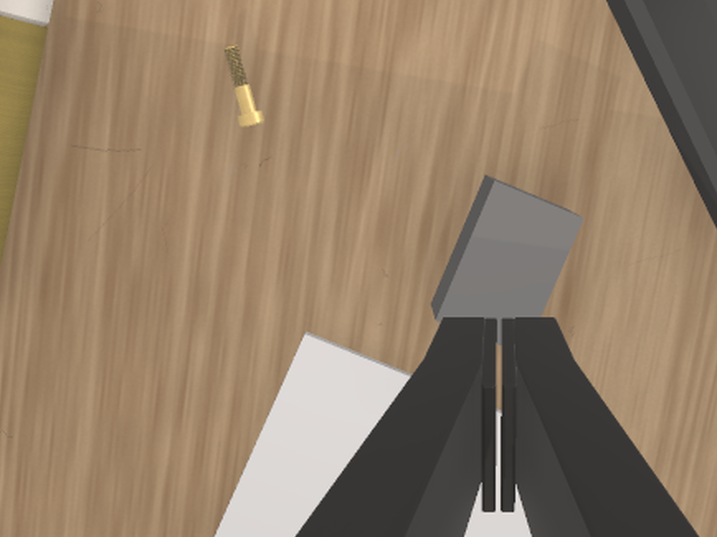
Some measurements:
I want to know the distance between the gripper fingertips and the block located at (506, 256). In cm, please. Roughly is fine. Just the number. 7
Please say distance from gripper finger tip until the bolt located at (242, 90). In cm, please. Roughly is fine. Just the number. 11
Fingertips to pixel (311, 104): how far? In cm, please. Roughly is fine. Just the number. 10
